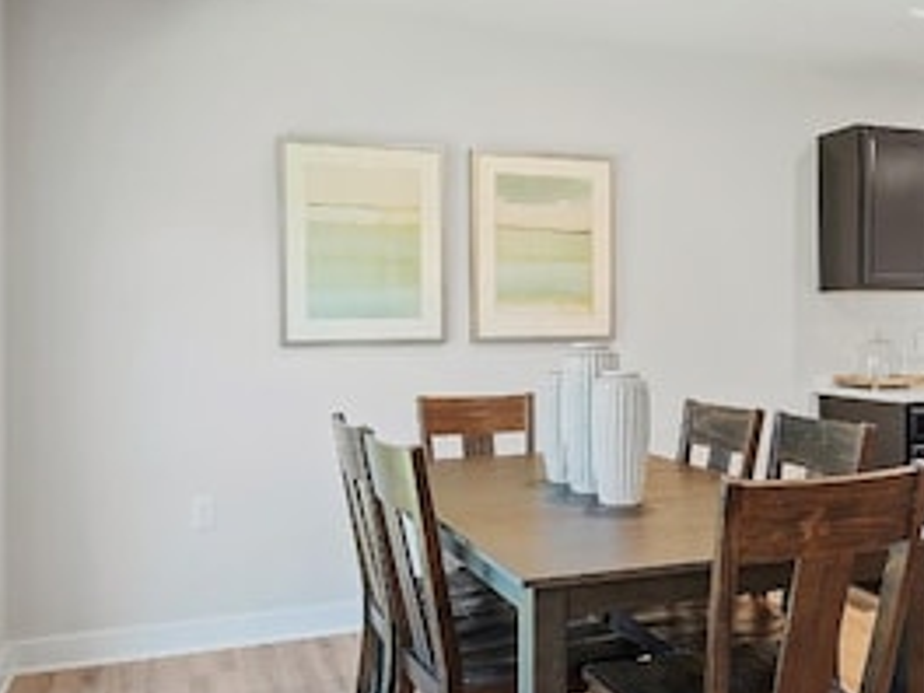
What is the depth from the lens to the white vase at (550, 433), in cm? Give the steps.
Edges: (552, 366), (552, 484)
Physical size across the view ~ 31.2 cm
Apparent size = 484 - 366 = 118 px
Focal length ~ 1090 px
Depth = focal length * physical size / apparent size = 1090 * 31.2 / 118 = 288.2 cm
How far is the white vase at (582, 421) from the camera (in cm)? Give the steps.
Edges: (593, 345), (569, 492)
Physical size across the view ~ 37.4 cm
Apparent size = sqrt((593 - 569)**2 + (492 - 345)**2) = 149 px
Depth = focal length * physical size / apparent size = 1090 * 37.4 / 149 = 273.6 cm
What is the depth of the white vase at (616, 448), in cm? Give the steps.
Edges: (622, 369), (617, 509)
Physical size across the view ~ 33.6 cm
Apparent size = sqrt((622 - 617)**2 + (509 - 369)**2) = 140 px
Depth = focal length * physical size / apparent size = 1090 * 33.6 / 140 = 261.6 cm
